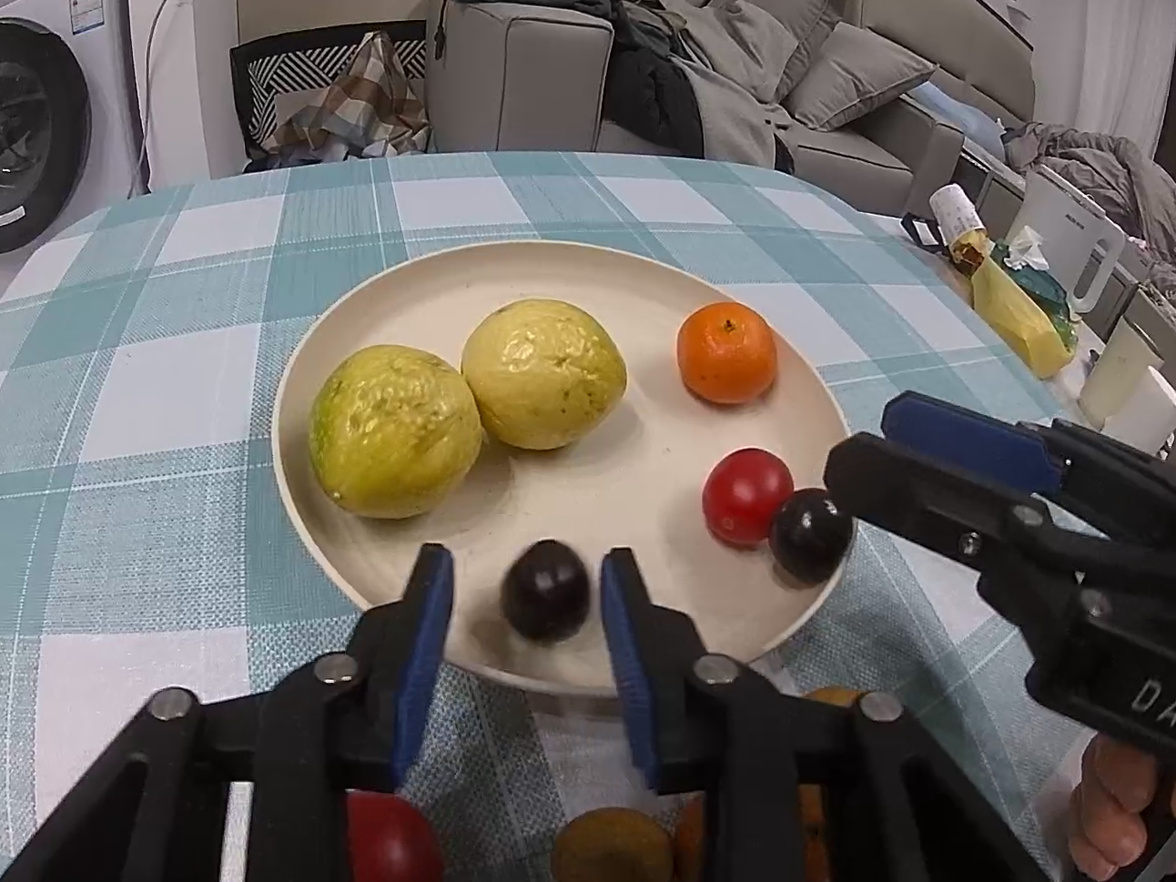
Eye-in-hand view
### relative to the large green-yellow bumpy fruit @ (392, 419), is the wide cream round plate @ (624, 484) left or right in the picture?
right

### Is the large green-yellow bumpy fruit @ (392, 419) narrow enough to grasp if the fingers open to 2.1 cm? Return a boolean.
false

### in terms of distance from the camera, is the small dark purple round fruit @ (543, 592) farther or closer than the wide cream round plate @ (624, 484)?
closer

### The small dark purple round fruit @ (543, 592) stays where it is. Does the large green-yellow bumpy fruit @ (392, 419) need to move up or down in the image to get there?
down

